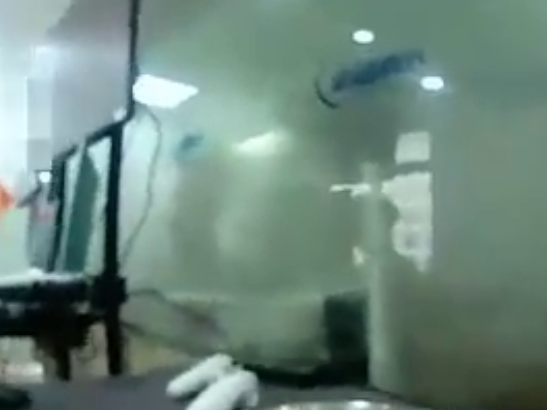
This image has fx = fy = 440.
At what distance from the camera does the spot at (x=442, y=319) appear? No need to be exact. Around 60 cm.
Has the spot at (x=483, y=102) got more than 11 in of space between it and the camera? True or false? True.
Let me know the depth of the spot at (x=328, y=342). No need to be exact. Somewhere near 77 cm.
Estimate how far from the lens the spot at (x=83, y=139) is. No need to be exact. Estimated at 78 cm.
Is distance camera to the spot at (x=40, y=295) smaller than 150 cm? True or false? True.
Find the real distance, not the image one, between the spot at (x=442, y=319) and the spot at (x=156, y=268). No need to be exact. Just about 95 cm.
